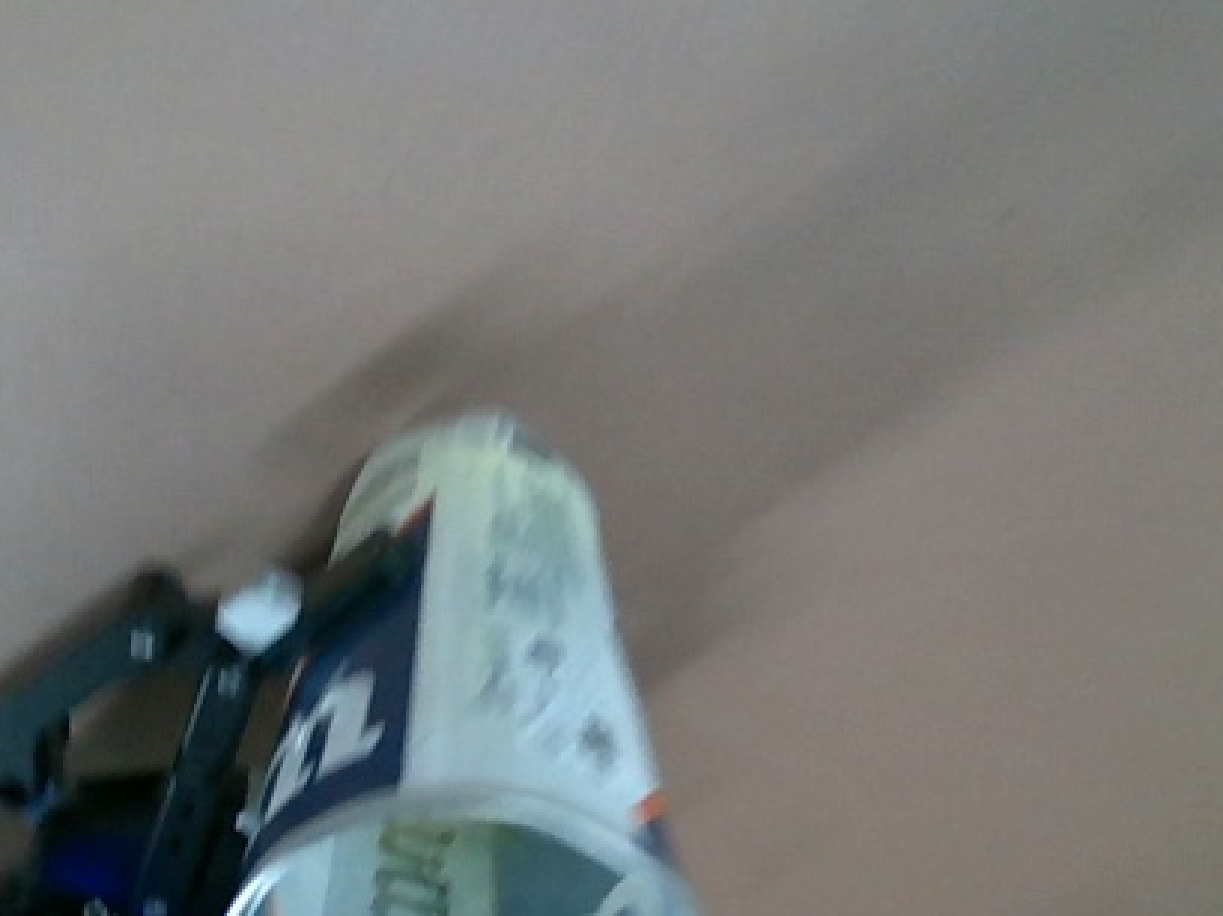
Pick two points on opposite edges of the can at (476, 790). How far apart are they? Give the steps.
True span ≈ 7.2 cm
Edge pixels: (249, 849), (647, 747)
Apparent span = √((647 - 249)² + (849 - 747)²) = 411 px
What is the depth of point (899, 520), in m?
0.382
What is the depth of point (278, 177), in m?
0.313
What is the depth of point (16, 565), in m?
0.354
